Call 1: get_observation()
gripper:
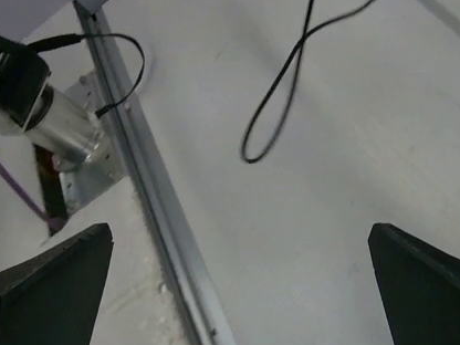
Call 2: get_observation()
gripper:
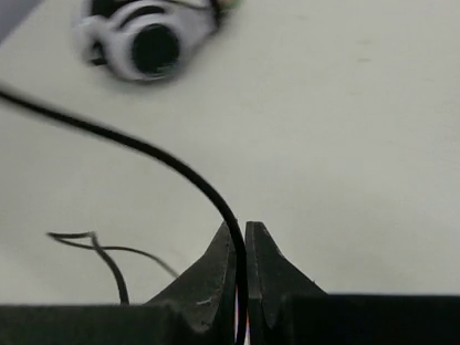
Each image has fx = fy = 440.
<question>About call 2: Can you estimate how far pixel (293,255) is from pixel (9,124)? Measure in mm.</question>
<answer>about 426 millimeters</answer>
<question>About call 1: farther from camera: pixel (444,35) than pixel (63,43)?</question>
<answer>no</answer>
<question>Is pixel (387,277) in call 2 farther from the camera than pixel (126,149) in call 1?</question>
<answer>no</answer>
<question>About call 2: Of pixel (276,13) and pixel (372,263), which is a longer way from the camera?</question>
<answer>pixel (276,13)</answer>
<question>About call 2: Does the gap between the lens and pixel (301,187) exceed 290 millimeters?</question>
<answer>yes</answer>
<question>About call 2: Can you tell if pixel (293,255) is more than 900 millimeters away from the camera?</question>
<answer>no</answer>
